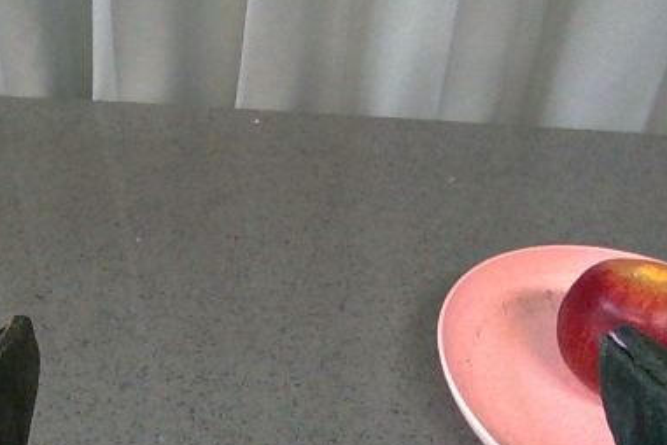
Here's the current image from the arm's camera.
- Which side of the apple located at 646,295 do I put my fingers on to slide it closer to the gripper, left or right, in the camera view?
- right
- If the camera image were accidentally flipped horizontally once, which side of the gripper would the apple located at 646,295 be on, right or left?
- left
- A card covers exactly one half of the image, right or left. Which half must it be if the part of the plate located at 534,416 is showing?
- left
